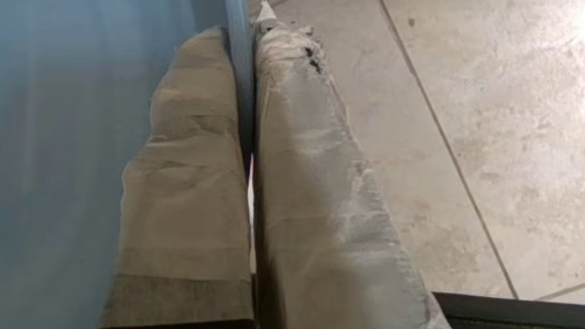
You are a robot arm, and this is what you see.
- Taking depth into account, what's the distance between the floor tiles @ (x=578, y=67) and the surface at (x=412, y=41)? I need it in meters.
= 0.136
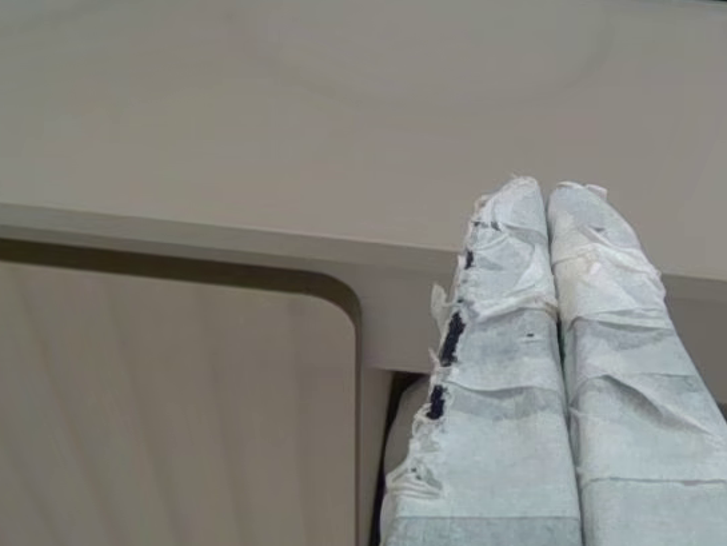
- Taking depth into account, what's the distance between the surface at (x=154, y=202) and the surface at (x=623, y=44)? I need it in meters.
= 0.300
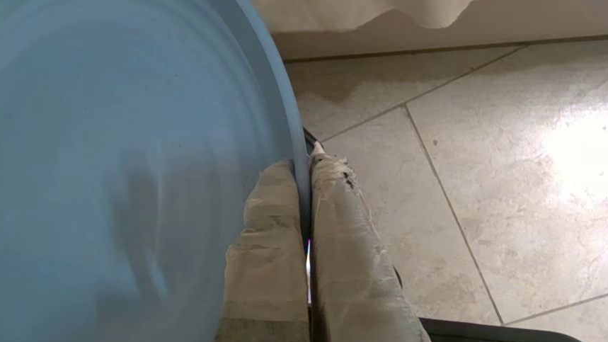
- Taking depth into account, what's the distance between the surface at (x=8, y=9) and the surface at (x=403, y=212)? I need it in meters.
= 0.571
